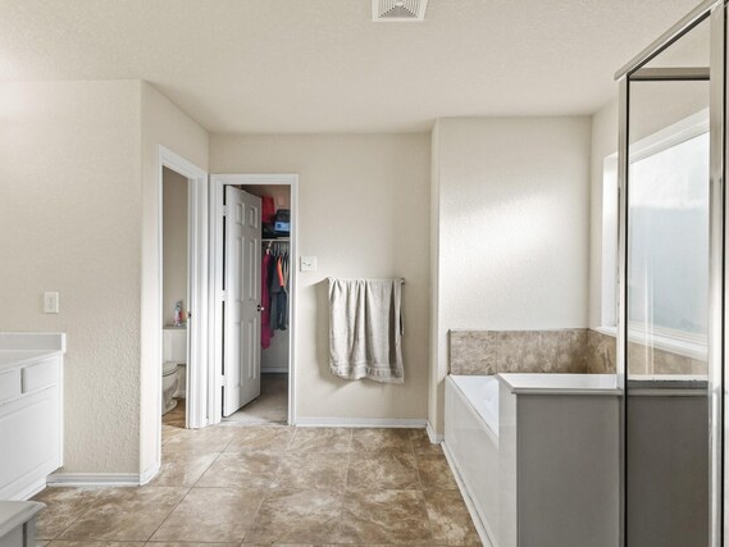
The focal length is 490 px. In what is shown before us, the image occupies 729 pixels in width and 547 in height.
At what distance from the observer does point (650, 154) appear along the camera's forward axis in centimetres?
158

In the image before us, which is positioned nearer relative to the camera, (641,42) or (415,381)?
(641,42)

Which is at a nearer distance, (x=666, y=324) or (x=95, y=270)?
(x=666, y=324)

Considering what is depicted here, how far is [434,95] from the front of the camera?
3.15 meters

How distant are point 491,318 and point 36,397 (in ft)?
9.52

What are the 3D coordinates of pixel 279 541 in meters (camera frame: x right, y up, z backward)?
(-0.40, -1.27, -2.35)

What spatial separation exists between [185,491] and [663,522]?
2.43 meters

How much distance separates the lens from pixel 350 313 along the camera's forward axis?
3.98 meters

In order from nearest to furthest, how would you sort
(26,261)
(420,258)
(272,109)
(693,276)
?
1. (693,276)
2. (26,261)
3. (272,109)
4. (420,258)

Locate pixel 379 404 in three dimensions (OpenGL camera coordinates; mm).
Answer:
(127, -1072, -4051)

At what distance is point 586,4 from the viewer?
6.87 ft

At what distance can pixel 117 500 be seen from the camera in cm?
274

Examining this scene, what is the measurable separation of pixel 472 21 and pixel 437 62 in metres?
0.44

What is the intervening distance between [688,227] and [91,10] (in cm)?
245

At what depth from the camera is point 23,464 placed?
2.59 meters

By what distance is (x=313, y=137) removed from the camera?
4.04 meters

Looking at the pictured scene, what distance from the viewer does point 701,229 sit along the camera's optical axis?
4.38 feet

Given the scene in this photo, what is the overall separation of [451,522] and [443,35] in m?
2.42

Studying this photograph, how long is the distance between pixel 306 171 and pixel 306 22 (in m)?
1.83

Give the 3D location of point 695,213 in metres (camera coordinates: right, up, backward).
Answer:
(0.91, 0.17, -1.36)

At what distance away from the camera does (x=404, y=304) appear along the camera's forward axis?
4039 mm

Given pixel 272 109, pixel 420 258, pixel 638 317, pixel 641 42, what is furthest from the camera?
pixel 420 258

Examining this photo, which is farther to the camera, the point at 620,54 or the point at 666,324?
the point at 620,54
